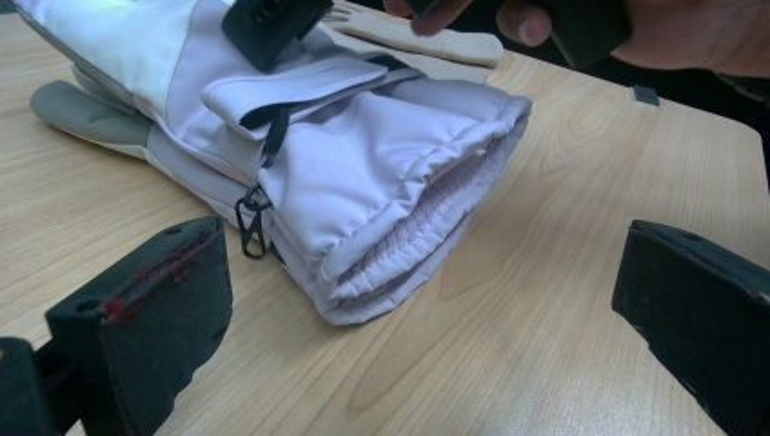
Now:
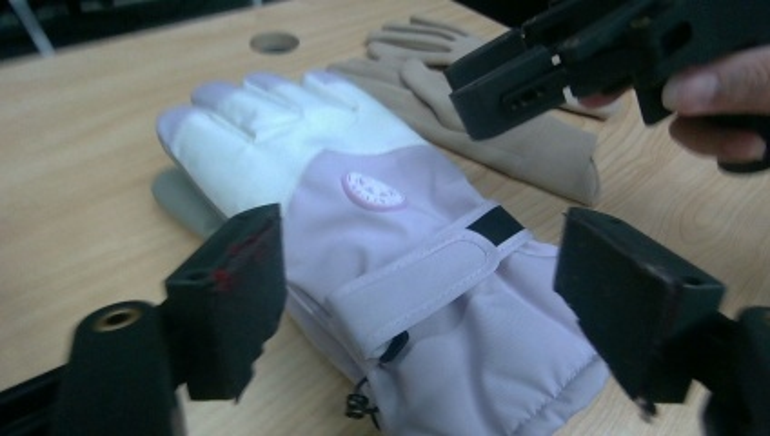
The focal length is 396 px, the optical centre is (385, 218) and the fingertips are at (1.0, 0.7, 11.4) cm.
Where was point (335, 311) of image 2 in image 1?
[212, 99]
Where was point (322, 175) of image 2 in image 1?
[208, 12]
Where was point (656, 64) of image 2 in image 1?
out of view
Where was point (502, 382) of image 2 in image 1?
[395, 146]
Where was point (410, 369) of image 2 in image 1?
[297, 141]
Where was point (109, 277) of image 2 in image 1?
out of view
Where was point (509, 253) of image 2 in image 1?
[400, 74]
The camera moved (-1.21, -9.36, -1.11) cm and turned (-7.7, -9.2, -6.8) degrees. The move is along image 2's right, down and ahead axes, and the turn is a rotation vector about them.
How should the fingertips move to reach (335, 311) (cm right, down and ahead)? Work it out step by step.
In image 1: (212, 99)
Lens distortion: small
Corrected for the turn = (212, 99) rotated by (7.7, 9.2, 6.8) degrees = (294, 30)
Parallax in y = 30 − 311 = -281 px
Pixels from centre = 30 − 218 = -188 px
Depth = (focal length × move down − pixels from centre × move ahead) / parallax = (396 × (-9.36) − (-188) × (-1.11)) / (-281) = (-3706.56 − 208.68) / (-281) = -3915.24 / (-281) = 13.9 cm
Right of the camera = (x − centre x) × depth / focal length = (335 − 385) × 13.9 / 396 = -1.8 cm
Down from the camera = (y − centre y) × depth / focal length = (311 − 218) × 13.9 / 396 = 3.3 cm
From the fingertips = (right, down, depth) − fingertips = (-1.8, 3.3, 13.9) − (1.0, 0.7, 11.4) = (-2.8, 2.6, 2.5) cm
Between the fingers? no
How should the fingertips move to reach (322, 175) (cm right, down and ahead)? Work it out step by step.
In image 1: (208, 12)
Lens distortion: small
Corrected for the turn = (208, 12) rotated by (7.7, 9.2, 6.8) degrees = (297, -64)
Parallax in y = -64 − 175 = -239 px
Pixels from centre = -64 − 218 = -282 px
Depth = (focal length × move down − pixels from centre × move ahead) / parallax = (396 × (-9.36) − (-282) × (-1.11)) / (-239) = (-3706.56 − 313.02) / (-239) = -4019.58 / (-239) = 16.8 cm
Right of the camera = (x − centre x) × depth / focal length = (322 − 385) × 16.8 / 396 = -2.7 cm
Down from the camera = (y − centre y) × depth / focal length = (175 − 218) × 16.8 / 396 = -1.8 cm
From the fingertips = (right, down, depth) − fingertips = (-2.7, -1.8, 16.8) − (1.0, 0.7, 11.4) = (-3.7, -2.5, 5.4) cm
Between the fingers? no
